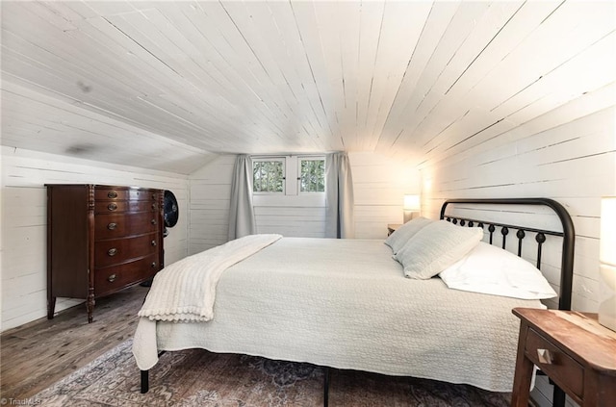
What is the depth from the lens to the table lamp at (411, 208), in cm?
347.9
